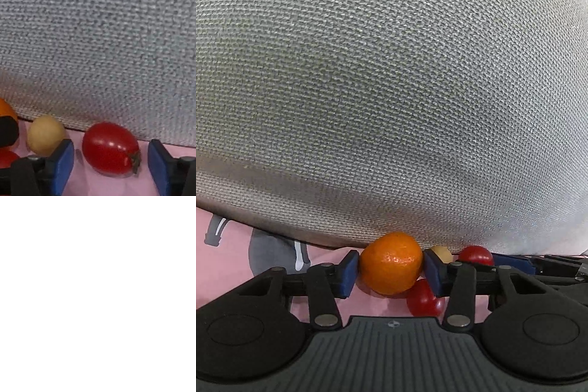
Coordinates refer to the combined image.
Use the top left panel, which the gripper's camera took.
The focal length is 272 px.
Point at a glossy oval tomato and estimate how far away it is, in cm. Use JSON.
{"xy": [110, 149], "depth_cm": 13.6}
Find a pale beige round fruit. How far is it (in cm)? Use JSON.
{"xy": [45, 133], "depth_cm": 15.7}
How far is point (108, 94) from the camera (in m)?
0.156
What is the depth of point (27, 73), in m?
0.159
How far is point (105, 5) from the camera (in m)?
0.116
